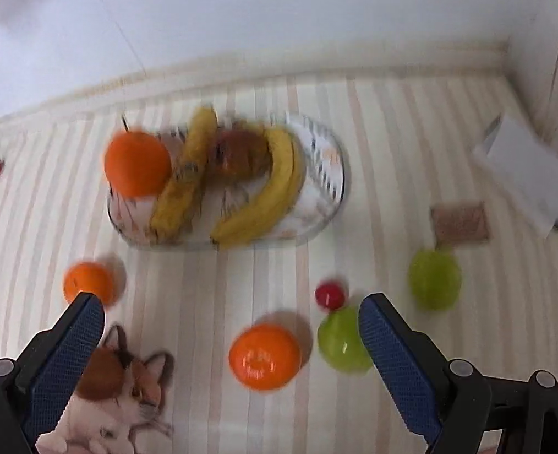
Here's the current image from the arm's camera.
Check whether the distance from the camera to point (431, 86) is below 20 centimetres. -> No
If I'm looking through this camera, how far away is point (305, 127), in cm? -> 38.2 centimetres
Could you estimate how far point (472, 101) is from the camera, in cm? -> 40.4 centimetres
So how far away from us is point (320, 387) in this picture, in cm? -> 30.5 centimetres
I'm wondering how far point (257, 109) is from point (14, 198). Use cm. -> 42.3 centimetres
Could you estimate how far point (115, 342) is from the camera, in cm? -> 33.9 centimetres
